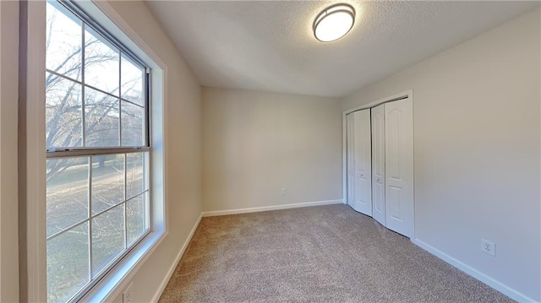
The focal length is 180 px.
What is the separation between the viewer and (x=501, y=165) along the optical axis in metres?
1.54

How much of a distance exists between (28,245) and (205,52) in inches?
78.6

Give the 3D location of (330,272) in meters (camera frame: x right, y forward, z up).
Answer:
(0.60, 1.76, -1.20)

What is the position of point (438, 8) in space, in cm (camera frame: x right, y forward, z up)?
(130, 137, 111)

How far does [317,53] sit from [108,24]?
5.88 feet

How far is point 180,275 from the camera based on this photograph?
1708 mm

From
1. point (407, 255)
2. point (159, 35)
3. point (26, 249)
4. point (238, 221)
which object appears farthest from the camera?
point (238, 221)

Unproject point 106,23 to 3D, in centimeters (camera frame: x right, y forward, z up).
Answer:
(-90, 97, 70)

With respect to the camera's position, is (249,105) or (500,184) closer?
(500,184)

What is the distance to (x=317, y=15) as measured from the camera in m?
1.42

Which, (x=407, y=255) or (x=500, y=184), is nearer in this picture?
(x=500, y=184)

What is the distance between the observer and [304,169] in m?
3.68

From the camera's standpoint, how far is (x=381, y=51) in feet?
6.42

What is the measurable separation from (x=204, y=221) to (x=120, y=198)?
6.56 feet

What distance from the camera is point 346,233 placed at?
2555 millimetres

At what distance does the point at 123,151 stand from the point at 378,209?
345 cm

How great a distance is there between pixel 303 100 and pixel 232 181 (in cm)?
216

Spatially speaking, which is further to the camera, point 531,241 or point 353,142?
point 353,142

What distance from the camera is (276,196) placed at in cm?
354

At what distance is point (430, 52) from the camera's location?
6.46ft

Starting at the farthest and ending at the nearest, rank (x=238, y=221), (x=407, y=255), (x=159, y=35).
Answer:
(x=238, y=221) → (x=407, y=255) → (x=159, y=35)

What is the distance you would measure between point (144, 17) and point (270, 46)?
3.56ft

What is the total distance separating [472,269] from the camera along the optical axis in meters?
1.72
